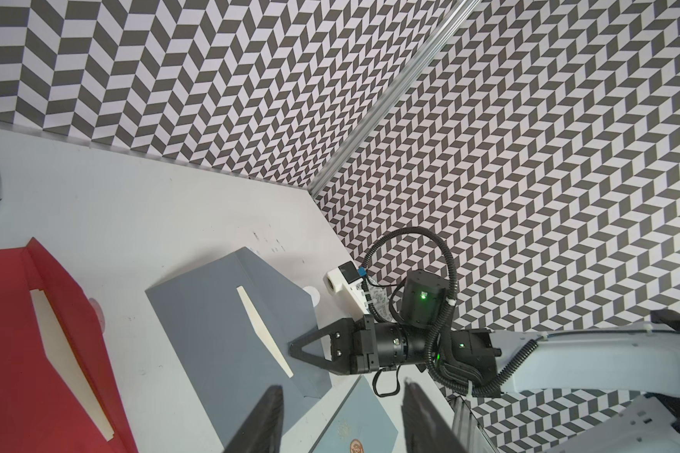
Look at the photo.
Straight-line range from the fingertips to the grey envelope: 270 mm.
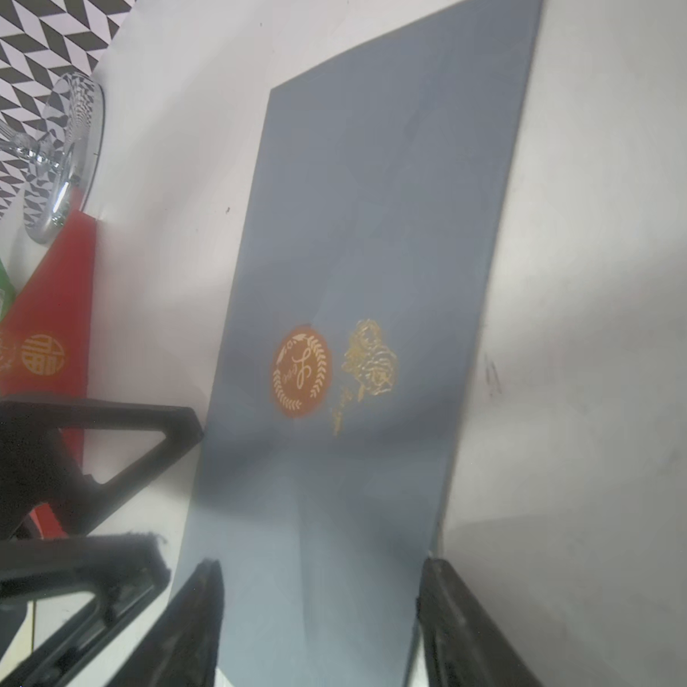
Straight-line range from the fingertips to the round seal located at (x=300, y=368): 60 mm.
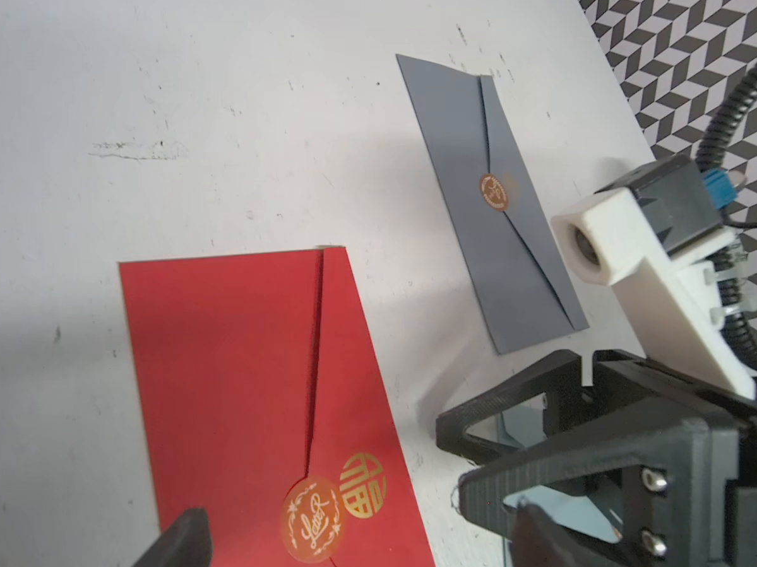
Straight-line range from the fingertips to the round orange seal located at (x=310, y=520): 101 mm.
